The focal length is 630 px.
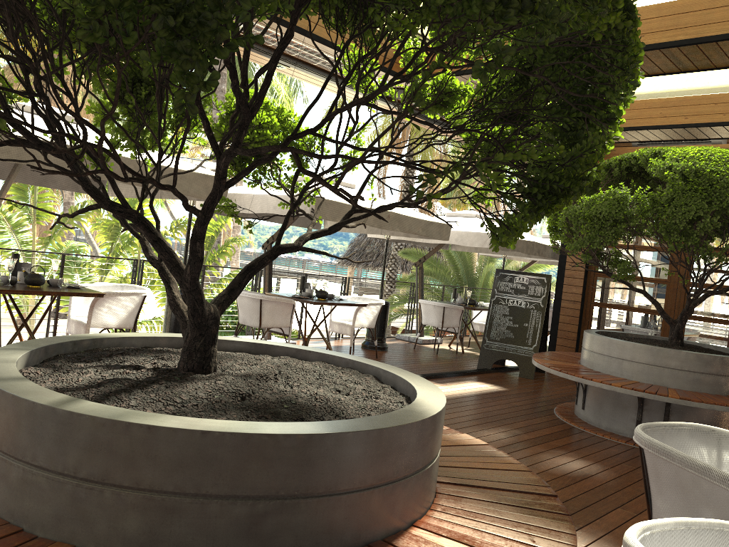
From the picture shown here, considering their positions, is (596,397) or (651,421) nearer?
(651,421)

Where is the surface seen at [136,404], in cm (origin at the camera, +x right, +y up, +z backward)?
(-66, -41, -182)

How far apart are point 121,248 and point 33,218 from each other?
200cm

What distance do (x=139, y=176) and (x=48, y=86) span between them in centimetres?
139

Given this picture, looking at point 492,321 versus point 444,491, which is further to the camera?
point 492,321

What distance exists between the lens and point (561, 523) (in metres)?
2.07

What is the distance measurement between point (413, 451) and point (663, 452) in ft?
3.31

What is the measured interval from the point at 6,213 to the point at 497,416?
1050 centimetres

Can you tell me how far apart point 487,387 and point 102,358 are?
5.55 m

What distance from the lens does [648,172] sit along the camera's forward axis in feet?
18.7

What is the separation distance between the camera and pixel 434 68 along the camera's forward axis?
1.21m

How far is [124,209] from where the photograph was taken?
2233 millimetres

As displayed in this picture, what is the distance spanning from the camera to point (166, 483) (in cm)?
155

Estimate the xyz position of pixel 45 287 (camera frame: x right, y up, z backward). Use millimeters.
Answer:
(-2719, -221, -5374)

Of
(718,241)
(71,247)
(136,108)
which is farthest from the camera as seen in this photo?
(71,247)

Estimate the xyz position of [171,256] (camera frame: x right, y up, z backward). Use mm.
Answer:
(-699, 17, -2282)

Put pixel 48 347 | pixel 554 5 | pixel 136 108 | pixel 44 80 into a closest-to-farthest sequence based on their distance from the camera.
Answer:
1. pixel 554 5
2. pixel 44 80
3. pixel 48 347
4. pixel 136 108

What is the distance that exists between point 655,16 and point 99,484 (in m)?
4.44

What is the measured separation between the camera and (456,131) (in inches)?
79.4

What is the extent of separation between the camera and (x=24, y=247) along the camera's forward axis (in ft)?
39.5

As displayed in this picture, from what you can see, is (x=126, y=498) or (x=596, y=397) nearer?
(x=126, y=498)

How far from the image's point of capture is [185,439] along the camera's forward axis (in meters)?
1.55

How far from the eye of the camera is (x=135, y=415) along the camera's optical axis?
1611 millimetres
